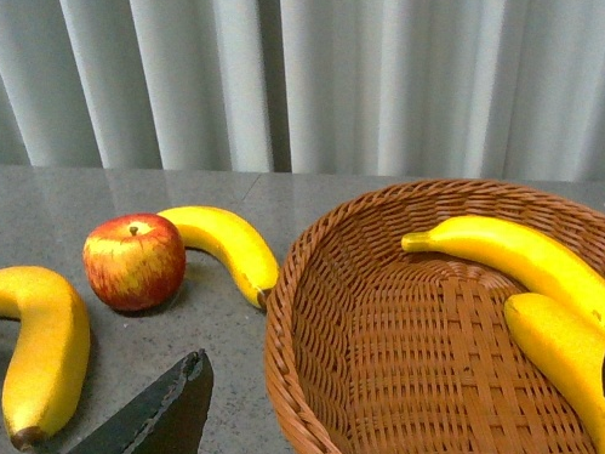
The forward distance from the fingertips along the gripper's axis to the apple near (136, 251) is 22.2 cm.
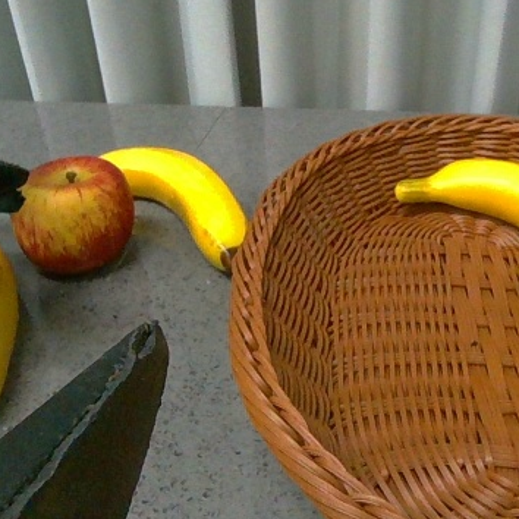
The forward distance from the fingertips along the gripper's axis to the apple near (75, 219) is 21.7 cm.
